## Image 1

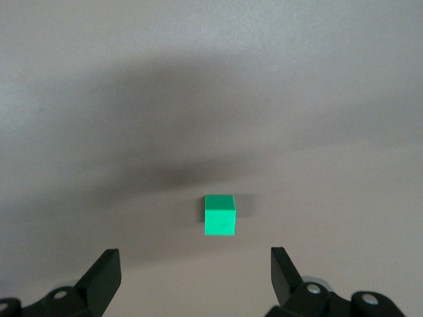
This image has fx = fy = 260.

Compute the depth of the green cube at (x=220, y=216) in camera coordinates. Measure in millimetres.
approximately 293 millimetres
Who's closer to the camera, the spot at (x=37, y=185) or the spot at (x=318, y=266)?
the spot at (x=37, y=185)
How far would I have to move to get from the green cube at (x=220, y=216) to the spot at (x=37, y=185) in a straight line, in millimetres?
approximately 226 millimetres
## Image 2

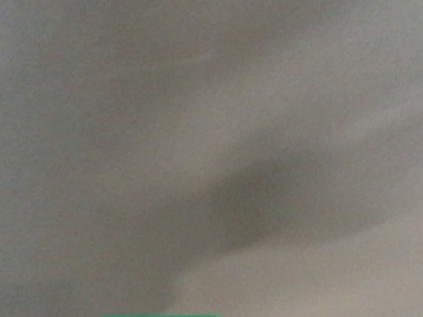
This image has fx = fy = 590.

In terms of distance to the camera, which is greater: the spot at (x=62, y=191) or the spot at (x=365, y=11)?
the spot at (x=62, y=191)
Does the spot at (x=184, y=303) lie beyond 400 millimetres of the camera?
no
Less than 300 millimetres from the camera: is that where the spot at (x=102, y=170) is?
yes
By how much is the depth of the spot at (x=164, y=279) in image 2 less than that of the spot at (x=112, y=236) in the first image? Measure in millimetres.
114 millimetres
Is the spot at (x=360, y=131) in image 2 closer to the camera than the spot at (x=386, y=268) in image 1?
yes
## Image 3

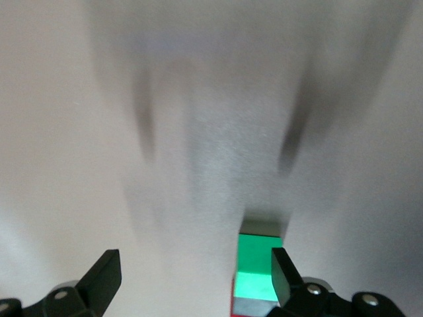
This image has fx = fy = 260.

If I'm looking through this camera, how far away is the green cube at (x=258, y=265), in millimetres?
approximately 186 millimetres
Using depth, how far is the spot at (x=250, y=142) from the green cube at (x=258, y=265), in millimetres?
approximately 91 millimetres
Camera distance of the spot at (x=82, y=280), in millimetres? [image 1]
approximately 115 millimetres
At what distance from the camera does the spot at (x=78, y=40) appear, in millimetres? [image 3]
approximately 138 millimetres
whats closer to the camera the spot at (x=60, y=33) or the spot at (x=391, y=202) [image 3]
the spot at (x=60, y=33)
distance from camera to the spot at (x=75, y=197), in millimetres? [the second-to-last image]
approximately 202 millimetres
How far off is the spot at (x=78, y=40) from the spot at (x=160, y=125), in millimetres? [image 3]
approximately 63 millimetres
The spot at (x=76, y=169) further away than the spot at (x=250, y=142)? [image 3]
yes
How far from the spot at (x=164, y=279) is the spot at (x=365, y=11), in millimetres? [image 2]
approximately 122 millimetres
